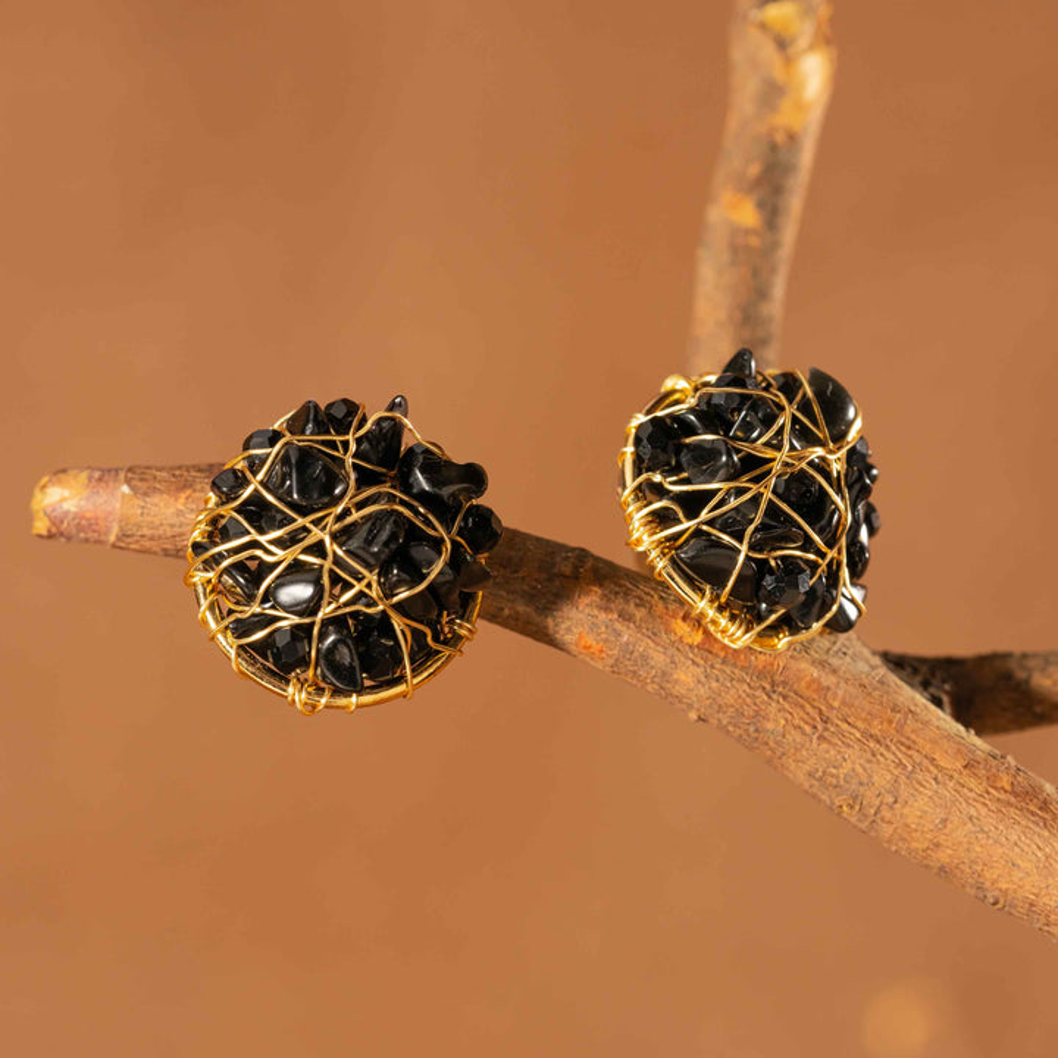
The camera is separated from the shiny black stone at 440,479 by 15.3 cm.
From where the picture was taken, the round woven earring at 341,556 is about 14.8 cm away.
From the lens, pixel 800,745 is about 16.6 cm away.
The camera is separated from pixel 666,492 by 15.6 cm.
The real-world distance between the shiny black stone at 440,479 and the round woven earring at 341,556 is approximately 1.1 cm.
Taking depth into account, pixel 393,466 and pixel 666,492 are 2.2 cm apart.
